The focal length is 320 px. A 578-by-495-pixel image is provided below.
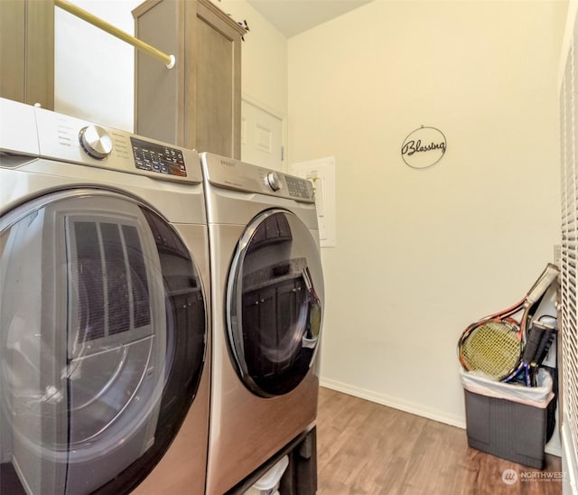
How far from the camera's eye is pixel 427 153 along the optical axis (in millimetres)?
2066

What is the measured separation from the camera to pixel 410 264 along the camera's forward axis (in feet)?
7.02

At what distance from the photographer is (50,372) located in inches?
21.5

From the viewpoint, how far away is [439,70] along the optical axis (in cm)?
203

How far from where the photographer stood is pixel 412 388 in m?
2.12

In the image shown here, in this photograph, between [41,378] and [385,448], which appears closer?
[41,378]

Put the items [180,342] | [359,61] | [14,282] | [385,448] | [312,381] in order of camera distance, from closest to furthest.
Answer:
[14,282] → [180,342] → [312,381] → [385,448] → [359,61]

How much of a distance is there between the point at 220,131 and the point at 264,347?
933 millimetres

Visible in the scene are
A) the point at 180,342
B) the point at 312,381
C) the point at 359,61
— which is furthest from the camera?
the point at 359,61

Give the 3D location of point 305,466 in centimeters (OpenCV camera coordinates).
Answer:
(6, 80, 118)

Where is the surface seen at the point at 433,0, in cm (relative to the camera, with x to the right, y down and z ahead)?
(91, -156, 204)

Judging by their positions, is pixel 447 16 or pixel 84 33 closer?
pixel 84 33

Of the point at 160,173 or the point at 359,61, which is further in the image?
the point at 359,61

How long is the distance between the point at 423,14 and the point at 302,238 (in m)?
1.92

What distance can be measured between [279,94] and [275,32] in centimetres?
46

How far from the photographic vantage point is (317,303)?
3.92 ft

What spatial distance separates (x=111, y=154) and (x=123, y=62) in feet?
3.30

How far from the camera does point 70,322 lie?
0.57 metres

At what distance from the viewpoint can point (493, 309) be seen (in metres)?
1.87

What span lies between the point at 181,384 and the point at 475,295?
180cm

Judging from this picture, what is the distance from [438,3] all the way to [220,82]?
1.59 meters

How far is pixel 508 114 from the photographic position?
1.83 m

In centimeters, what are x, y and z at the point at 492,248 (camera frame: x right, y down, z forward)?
(118, 1, 187)
